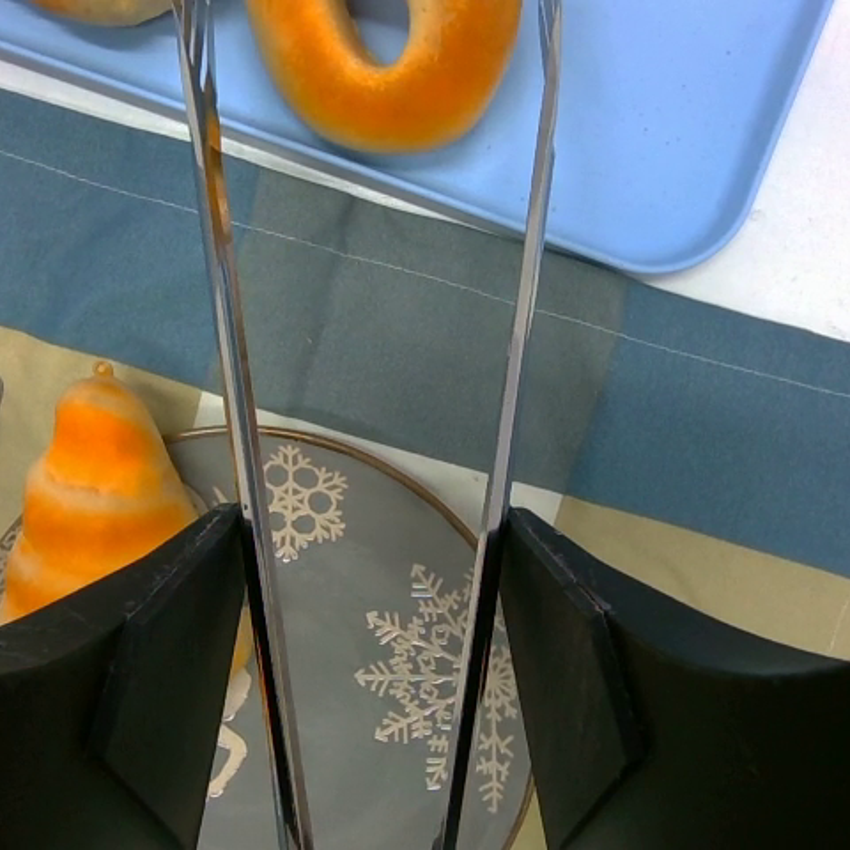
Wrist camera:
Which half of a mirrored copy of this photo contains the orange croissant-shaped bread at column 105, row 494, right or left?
right
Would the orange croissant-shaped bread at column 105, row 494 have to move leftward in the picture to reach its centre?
no
